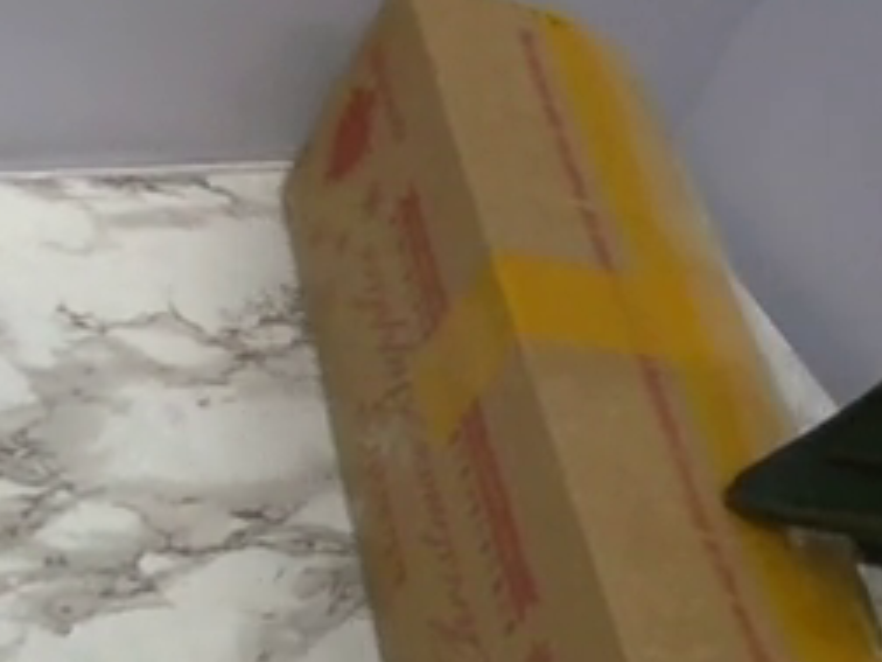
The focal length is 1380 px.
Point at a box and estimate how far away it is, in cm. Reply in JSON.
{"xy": [547, 390], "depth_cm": 48.6}
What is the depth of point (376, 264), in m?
0.603
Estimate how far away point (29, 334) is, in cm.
57.5
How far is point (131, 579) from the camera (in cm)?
52.6
